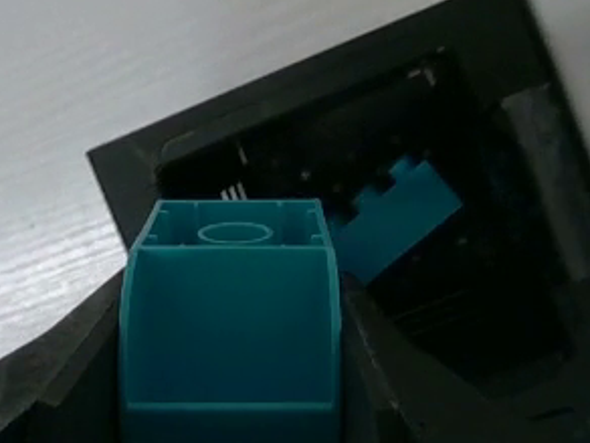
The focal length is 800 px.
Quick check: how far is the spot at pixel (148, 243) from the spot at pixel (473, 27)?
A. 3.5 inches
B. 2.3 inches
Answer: A
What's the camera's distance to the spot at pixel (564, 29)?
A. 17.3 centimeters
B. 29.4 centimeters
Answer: A
